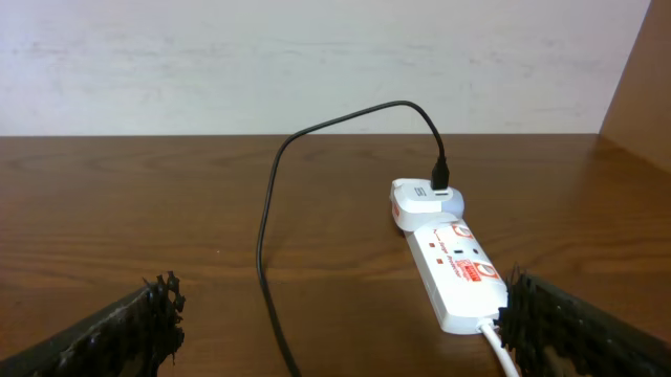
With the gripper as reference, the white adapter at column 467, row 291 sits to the right.
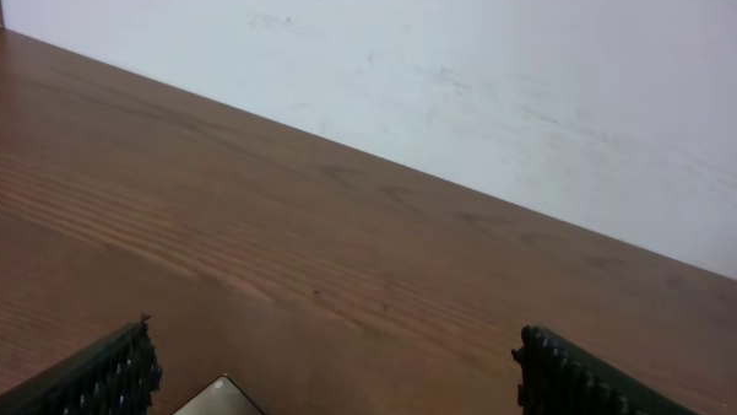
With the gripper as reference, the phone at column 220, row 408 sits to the left.
